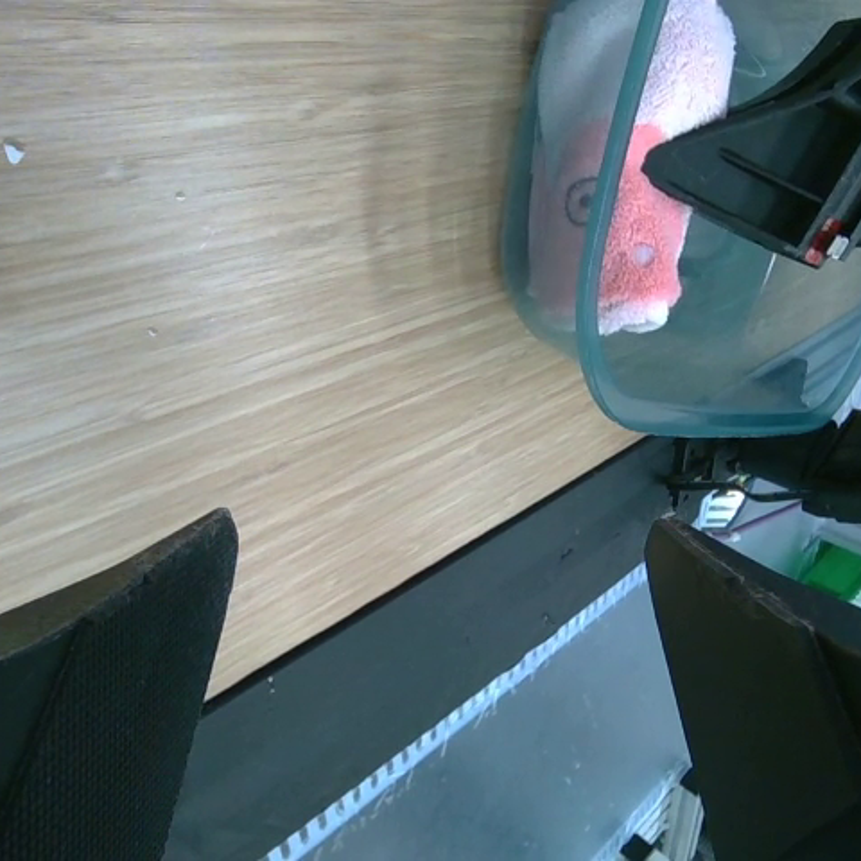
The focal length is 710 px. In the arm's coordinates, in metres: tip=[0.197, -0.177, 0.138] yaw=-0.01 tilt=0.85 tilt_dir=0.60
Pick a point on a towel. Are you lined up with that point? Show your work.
Towel: pixel (587, 45)
Spot straight below the gripper: (185, 371)
Offset right in the picture ~ 0.161 m
Offset up in the picture ~ 0.103 m
Picture right, in the arm's axes = (cos(yaw), sin(yaw)) = (cos(-0.01), sin(-0.01)) = (1.000, -0.010)
Picture up, in the arm's axes = (-sin(yaw), cos(yaw)) = (0.010, 1.000)
Move = offset right * picture right + offset up * picture up = 0.161 * (1.000, -0.010) + 0.103 * (0.010, 1.000) = (0.162, 0.101) m
Goal = tip + move = (0.197, -0.177) + (0.162, 0.101) = (0.359, -0.076) m
Length of the move = sqrt(0.162**2 + 0.101**2) = 0.191 m
Lined up (within 0.02 m)? 0.191 >= 0.02, so no
